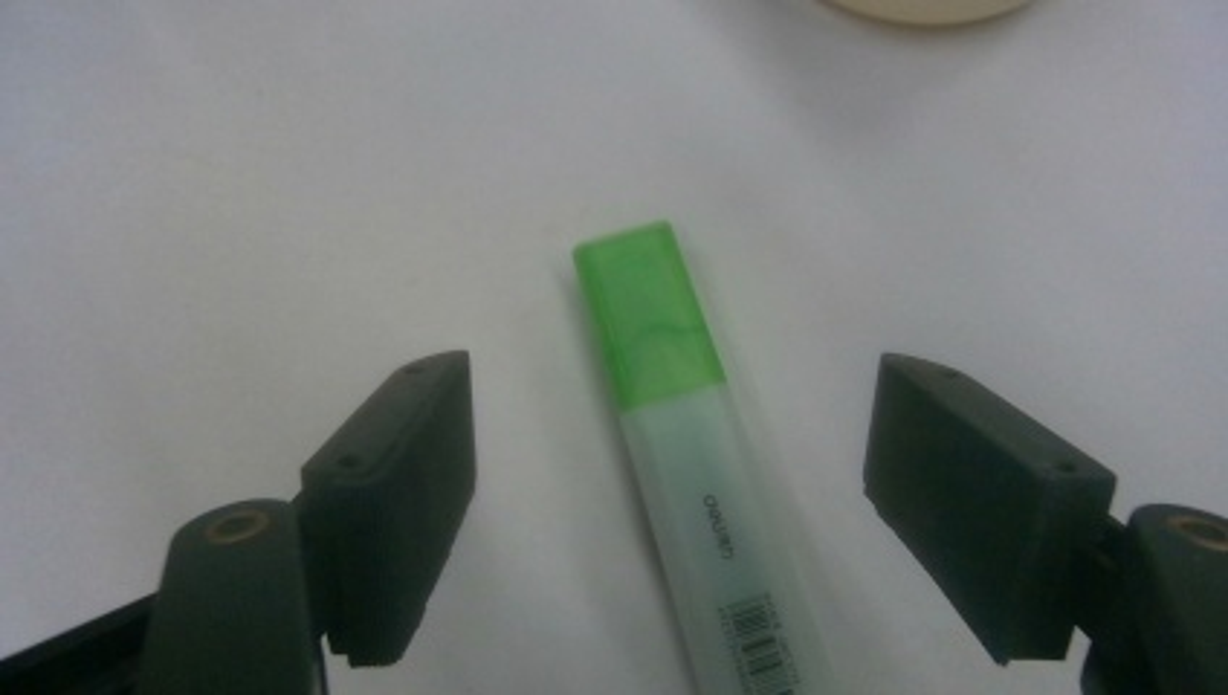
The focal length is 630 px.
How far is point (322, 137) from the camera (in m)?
0.170
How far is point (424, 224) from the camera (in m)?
0.161
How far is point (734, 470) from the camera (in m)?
0.127
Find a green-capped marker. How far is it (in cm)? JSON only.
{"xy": [682, 435], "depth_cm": 12.9}
